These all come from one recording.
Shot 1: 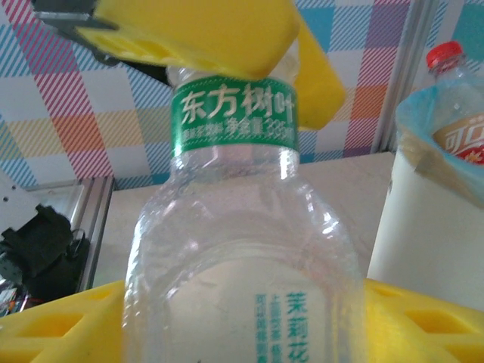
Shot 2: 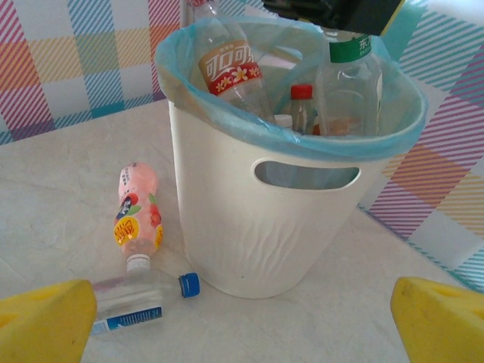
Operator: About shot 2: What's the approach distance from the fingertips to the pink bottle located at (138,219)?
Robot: 11.2 inches.
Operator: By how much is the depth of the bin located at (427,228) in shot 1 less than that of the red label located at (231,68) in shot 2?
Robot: 3.6 inches.
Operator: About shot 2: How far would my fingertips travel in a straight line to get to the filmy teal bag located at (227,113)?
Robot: 5.9 inches.
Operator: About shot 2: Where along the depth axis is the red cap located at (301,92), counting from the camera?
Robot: 16.3 inches.
